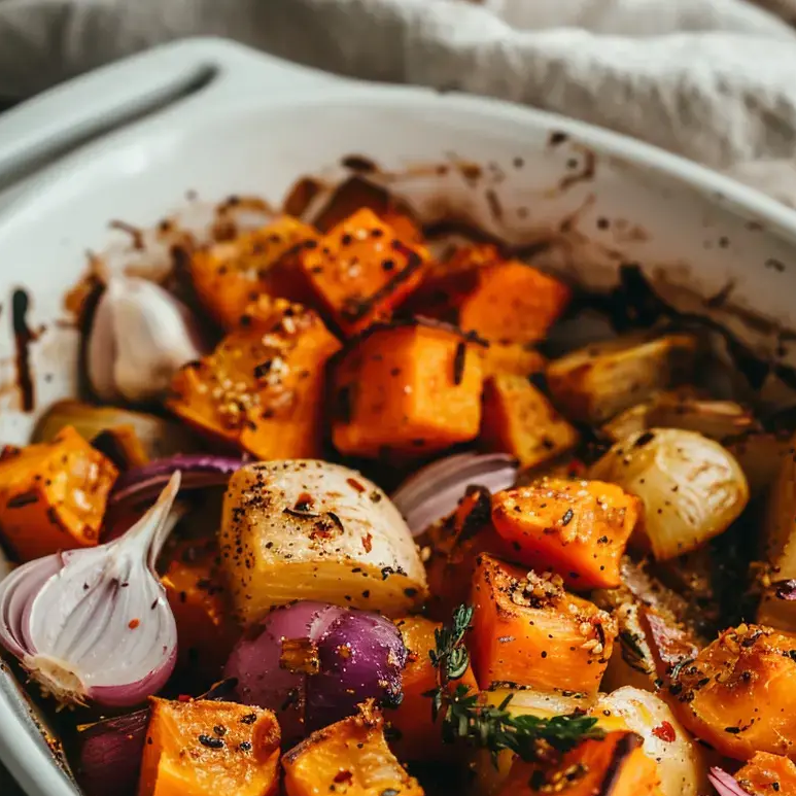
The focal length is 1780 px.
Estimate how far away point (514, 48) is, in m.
0.510
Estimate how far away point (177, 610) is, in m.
0.408
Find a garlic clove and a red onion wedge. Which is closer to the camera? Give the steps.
Garlic clove: at (138, 341), depth ≈ 45.9 cm
Red onion wedge: at (95, 616), depth ≈ 39.2 cm
Comparison: 39.2 < 45.9
Closer: red onion wedge
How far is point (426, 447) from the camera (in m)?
0.440
